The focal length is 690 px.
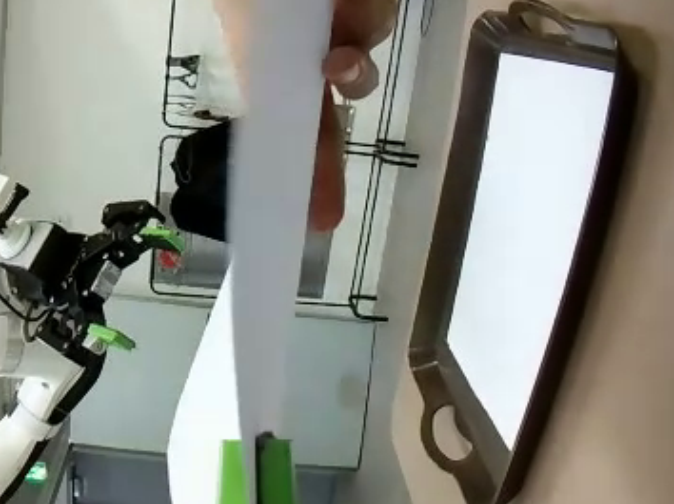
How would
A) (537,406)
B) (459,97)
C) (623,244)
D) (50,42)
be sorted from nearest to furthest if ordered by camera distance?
1. (623,244)
2. (537,406)
3. (459,97)
4. (50,42)

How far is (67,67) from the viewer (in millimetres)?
3745

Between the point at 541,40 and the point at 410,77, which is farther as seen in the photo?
the point at 410,77

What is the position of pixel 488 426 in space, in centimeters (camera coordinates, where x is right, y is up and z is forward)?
(13.5, -15.2, 58.3)

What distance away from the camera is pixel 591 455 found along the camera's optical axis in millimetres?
421

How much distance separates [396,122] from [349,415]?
193.7 centimetres

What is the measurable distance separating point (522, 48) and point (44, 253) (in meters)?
0.45

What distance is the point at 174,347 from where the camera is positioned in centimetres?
445.1

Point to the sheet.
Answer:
[261,183]

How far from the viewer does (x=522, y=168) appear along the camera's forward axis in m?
0.56

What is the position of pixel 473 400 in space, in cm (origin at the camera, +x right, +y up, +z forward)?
(12.8, -13.6, 62.2)

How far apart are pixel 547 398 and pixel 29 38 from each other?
4.00m

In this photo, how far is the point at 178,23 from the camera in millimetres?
3705

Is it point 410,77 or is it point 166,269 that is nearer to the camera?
point 410,77

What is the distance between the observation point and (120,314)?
438.6cm

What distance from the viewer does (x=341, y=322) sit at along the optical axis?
4.38 metres

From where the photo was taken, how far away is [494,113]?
627mm

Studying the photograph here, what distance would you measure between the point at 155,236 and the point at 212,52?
3.43m
